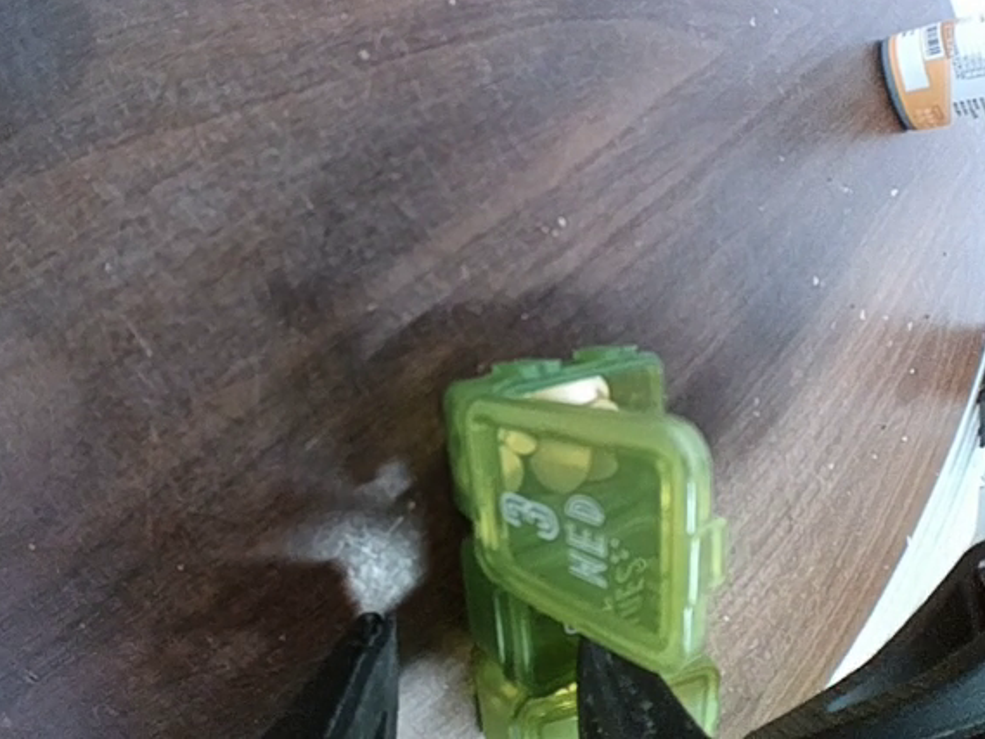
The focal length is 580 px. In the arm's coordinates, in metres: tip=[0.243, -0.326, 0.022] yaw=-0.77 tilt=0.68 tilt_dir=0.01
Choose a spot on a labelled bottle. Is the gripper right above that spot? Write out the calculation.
Labelled bottle: at (952, 71)
Spot straight below the gripper: (487, 642)
Gap right in the image ≈ 0.235 m
Gap up in the image ≈ 0.182 m
Image right, in the arm's axes = (cos(yaw), sin(yaw)) = (cos(-0.77), sin(-0.77)) = (0.718, -0.696)
Image up, in the arm's axes = (-sin(yaw), cos(yaw)) = (0.696, 0.718)
Move = gap right · image right + gap up · image up = 0.235 · (0.718, -0.696) + 0.182 · (0.696, 0.718) = (0.295, -0.033) m
Target = tip + move = (0.243, -0.326) + (0.295, -0.033) = (0.538, -0.359) m
Length of the move = √(0.295² + (-0.033)²) = 0.297 m
Lined up (within 0.02 m)? 0.297 ≥ 0.02, so no
